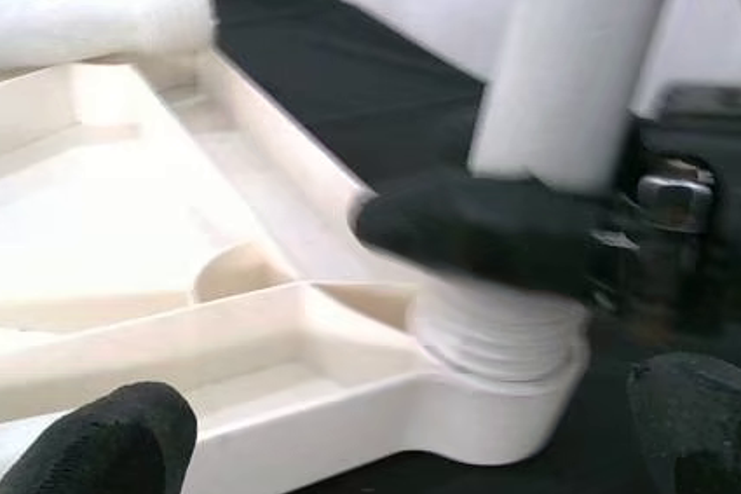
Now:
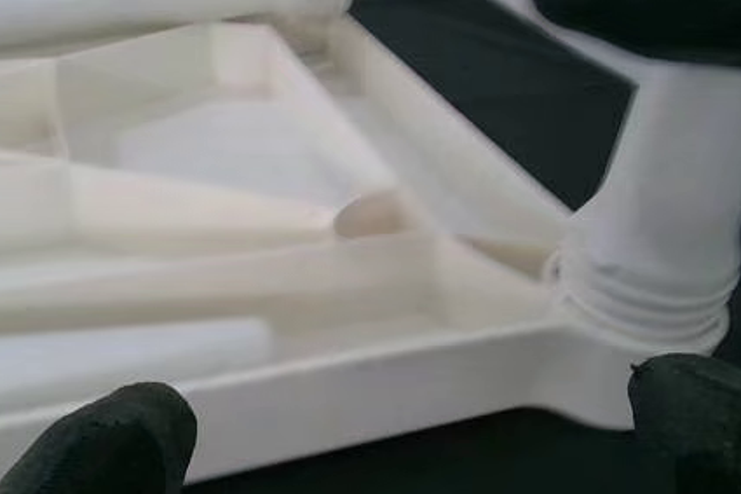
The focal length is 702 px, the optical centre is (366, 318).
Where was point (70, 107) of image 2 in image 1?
out of view
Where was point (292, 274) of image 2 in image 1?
[152, 342]
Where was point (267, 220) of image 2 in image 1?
[127, 283]
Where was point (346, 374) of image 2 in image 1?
[207, 450]
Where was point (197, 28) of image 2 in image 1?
[53, 72]
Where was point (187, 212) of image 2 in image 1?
[41, 280]
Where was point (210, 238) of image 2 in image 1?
[67, 306]
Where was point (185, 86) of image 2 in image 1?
[44, 134]
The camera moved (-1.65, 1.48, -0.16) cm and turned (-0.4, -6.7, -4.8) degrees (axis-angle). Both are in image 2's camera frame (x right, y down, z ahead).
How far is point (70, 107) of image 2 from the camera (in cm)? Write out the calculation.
Match in image 1: out of view, so can't triangulate
Depth ≈ 31.8 cm
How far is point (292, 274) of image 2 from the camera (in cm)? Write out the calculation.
Match in image 1: (152, 342)
Lens distortion: small
Corrected for the turn = (152, 342) rotated by (0.4, 6.7, 4.8) degrees = (238, 322)
Disparity in x = 238 − 292 = -54 px
Pixels from centre = 238 − 366 = -128 px
Depth = (focal length × move right − pixels from centre × move ahead) ÷ disparity = (702 × (-1.65) − (-128) × (-0.16)) ÷ (-54) = (-1158.3 − 20.48) ÷ (-54) = -1178.78 ÷ (-54) = 21.8 cm
